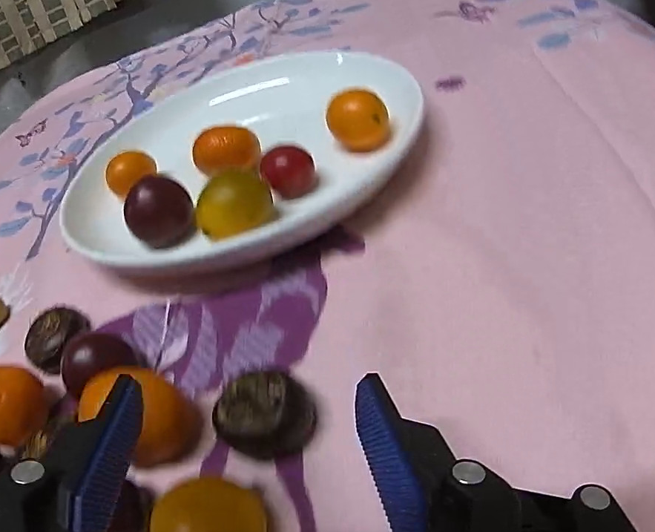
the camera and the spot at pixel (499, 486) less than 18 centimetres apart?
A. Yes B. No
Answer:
A.
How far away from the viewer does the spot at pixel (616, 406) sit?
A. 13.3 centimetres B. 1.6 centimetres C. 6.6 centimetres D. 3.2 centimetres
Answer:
A.
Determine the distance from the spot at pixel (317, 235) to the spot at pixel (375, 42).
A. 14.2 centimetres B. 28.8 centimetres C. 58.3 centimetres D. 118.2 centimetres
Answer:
B.
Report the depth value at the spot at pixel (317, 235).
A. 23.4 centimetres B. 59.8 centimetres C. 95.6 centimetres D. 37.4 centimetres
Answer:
A.
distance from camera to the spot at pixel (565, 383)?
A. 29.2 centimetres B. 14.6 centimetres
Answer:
B.
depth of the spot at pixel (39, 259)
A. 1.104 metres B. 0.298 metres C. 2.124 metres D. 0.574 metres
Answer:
B.
